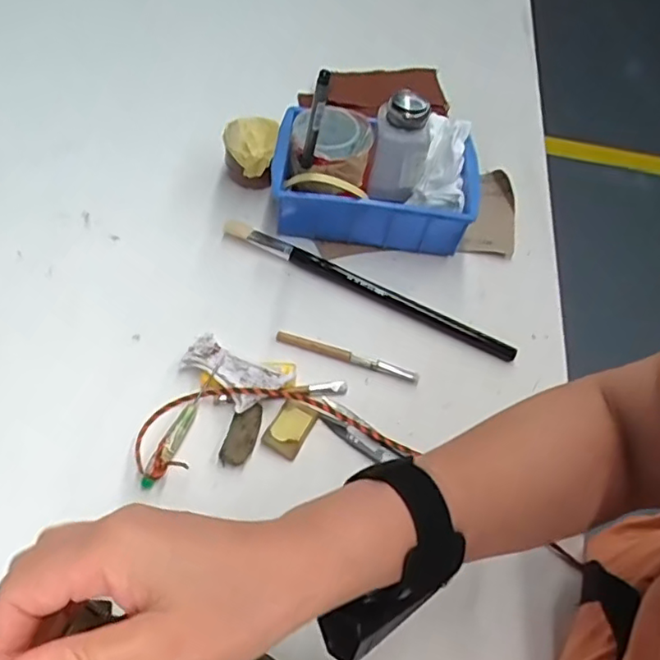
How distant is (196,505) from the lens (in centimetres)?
43.7

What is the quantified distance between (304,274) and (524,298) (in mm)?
215

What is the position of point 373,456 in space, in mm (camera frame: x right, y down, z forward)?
(35, 102, 478)

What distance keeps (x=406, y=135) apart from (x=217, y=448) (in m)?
0.34

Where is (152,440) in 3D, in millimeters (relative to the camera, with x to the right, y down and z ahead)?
(-139, 86, 462)

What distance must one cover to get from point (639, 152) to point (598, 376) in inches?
74.59

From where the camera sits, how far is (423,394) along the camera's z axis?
51.5 centimetres

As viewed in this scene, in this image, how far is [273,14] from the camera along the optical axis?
3.925ft

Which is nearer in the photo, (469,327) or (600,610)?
(600,610)

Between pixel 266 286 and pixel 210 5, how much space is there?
0.86 meters

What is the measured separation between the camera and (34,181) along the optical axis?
0.61 meters

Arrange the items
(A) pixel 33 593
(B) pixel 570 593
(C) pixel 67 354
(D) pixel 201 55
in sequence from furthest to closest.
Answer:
(D) pixel 201 55, (C) pixel 67 354, (B) pixel 570 593, (A) pixel 33 593

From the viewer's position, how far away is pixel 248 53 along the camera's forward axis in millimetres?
1352

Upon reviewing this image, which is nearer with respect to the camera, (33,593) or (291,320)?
(33,593)

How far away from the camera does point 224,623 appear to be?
0.22m

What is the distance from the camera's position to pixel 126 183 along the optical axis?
2.044 feet

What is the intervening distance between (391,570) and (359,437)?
22.6cm

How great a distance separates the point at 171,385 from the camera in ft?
1.64

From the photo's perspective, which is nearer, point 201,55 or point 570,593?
point 570,593

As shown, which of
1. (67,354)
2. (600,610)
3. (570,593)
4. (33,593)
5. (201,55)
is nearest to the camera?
(33,593)

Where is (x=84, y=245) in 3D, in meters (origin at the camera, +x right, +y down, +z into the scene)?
(-0.234, -0.080, 0.564)

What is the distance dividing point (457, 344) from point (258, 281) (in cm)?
19.5

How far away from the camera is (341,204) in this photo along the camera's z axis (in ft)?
1.81
